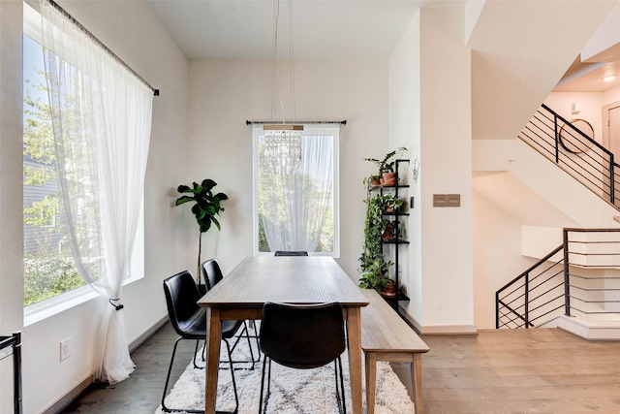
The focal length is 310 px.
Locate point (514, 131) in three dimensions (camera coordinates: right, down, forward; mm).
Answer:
(2506, -924, 3738)

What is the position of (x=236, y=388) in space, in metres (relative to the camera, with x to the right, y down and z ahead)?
(-0.52, 1.29, 2.17)

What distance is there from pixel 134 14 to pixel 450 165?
3.50 meters

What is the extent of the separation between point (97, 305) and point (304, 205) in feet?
8.55

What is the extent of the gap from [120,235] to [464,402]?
279 cm

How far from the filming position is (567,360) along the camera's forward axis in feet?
8.68

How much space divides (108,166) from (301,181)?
241cm

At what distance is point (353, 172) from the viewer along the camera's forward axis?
14.5 ft

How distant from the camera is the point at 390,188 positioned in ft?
13.0

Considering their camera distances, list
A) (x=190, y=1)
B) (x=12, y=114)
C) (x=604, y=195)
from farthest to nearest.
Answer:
(x=604, y=195), (x=190, y=1), (x=12, y=114)

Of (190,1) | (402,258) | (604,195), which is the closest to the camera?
(190,1)

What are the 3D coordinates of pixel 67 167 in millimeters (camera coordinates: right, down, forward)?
(-1567, -256, 1974)

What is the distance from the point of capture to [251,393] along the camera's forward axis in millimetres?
2123

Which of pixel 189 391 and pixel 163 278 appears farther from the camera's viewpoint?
pixel 163 278

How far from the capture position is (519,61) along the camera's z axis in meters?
3.34

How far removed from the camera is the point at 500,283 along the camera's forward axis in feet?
16.5

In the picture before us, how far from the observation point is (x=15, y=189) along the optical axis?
5.47 feet

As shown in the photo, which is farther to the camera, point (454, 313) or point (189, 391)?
point (454, 313)

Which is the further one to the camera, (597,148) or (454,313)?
(597,148)

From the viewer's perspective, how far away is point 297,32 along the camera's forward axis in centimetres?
372

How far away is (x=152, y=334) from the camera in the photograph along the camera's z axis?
3188 millimetres

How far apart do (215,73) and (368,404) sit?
4373 millimetres

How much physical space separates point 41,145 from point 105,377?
1.68 m
